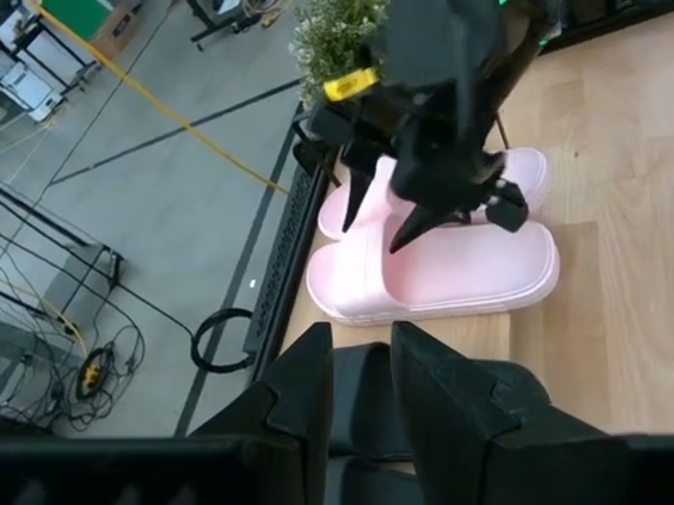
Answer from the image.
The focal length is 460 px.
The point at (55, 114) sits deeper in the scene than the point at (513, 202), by 17 feet.
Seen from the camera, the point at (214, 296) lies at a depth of 7 feet.
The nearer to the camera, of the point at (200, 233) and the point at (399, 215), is the point at (399, 215).
